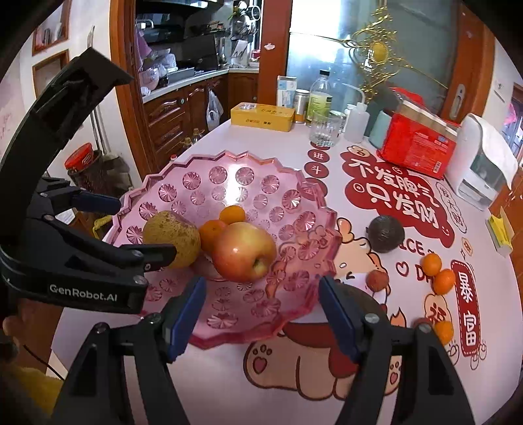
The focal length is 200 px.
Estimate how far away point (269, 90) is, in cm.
58.4
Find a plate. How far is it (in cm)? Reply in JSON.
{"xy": [280, 202], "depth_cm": 28.3}
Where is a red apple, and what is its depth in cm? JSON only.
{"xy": [244, 253], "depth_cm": 19.1}
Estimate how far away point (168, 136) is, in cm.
122.7
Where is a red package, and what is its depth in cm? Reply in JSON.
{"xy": [413, 146], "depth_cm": 41.2}
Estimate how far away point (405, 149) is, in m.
0.426
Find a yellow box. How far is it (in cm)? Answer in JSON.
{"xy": [269, 117], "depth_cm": 50.6}
